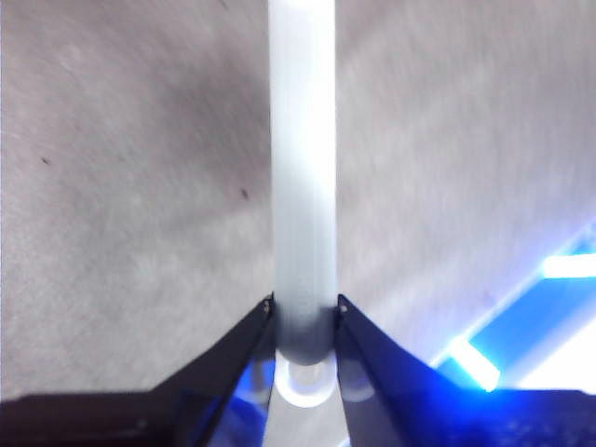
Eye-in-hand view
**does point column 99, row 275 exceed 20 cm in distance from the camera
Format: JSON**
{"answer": true}

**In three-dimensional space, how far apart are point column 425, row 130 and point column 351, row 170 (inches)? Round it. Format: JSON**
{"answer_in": 2}

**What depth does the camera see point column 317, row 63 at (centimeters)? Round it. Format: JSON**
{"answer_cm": 11}

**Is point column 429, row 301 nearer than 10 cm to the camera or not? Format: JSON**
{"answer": false}

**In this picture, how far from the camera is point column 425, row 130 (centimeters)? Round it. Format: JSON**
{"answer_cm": 25}

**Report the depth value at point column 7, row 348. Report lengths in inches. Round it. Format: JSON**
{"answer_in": 10}

